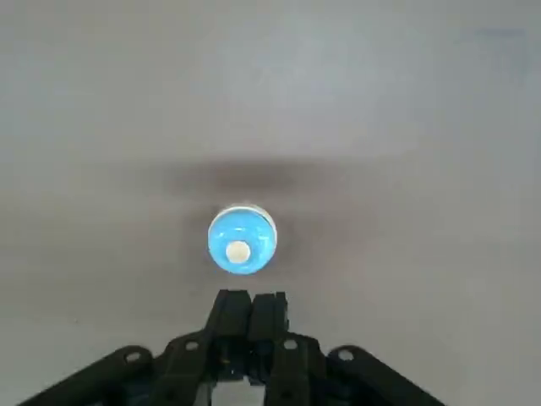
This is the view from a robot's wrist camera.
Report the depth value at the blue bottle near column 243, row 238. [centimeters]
The blue bottle near column 243, row 238 sits about 27.8 cm away.
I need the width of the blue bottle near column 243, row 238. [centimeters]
About 6.1 cm.
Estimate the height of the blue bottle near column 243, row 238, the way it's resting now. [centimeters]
I'd say 3.7 cm.
